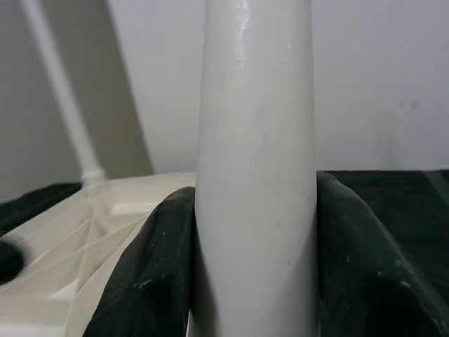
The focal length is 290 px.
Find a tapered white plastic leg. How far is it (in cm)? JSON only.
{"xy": [256, 182], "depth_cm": 6.9}
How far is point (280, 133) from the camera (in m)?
0.07
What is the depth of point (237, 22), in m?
0.07
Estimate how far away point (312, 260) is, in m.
0.07
